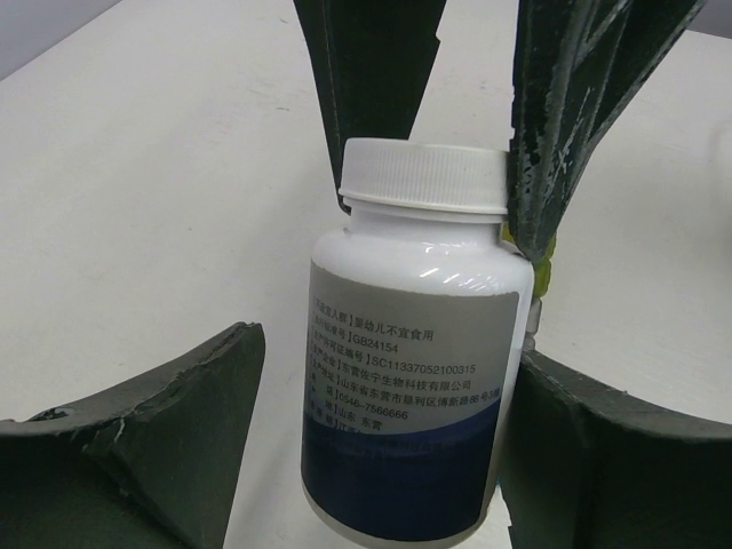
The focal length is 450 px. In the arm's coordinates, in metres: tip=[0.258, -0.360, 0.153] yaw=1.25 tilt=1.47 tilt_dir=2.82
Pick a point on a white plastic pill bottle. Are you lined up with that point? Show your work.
White plastic pill bottle: pixel (420, 297)
Where the gripper would land, going straight down: (366, 333)
Error right in the picture ≈ 0.012 m
Error up in the picture ≈ -0.027 m, after correcting for the viewing angle (in raw pixels, the point is above the landing spot)
Picture right, in the arm's axes = (cos(yaw), sin(yaw)) = (cos(1.25), sin(1.25)) = (0.315, 0.949)
Picture up, in the arm's axes = (-sin(yaw), cos(yaw)) = (-0.949, 0.315)
Move = error right × picture right + error up × picture up = 0.012 × (0.315, 0.949) + (-0.027) × (-0.949, 0.315) = (0.029, 0.003) m
Target = tip + move = (0.258, -0.360) + (0.029, 0.003) = (0.287, -0.357) m
Distance to move = √(0.029² + 0.003²) = 0.029 m
Lined up (within 0.02 m)? 0.029 ≥ 0.02, so no
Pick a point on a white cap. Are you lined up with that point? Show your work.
White cap: pixel (443, 177)
Where the gripper would land, going straight down: (366, 333)
Error right in the picture ≈ 0.016 m
Error up in the picture ≈ -0.008 m, after correcting for the viewing angle (in raw pixels, the point is above the landing spot)
Picture right, in the arm's axes = (cos(yaw), sin(yaw)) = (cos(1.25), sin(1.25)) = (0.315, 0.949)
Picture up, in the arm's axes = (-sin(yaw), cos(yaw)) = (-0.949, 0.315)
Move = error right × picture right + error up × picture up = 0.016 × (0.315, 0.949) + (-0.008) × (-0.949, 0.315) = (0.013, 0.013) m
Target = tip + move = (0.258, -0.360) + (0.013, 0.013) = (0.271, -0.347) m
Distance to move = √(0.013² + 0.013²) = 0.018 m
Lined up (within 0.02 m)? 0.018 < 0.02, so yes
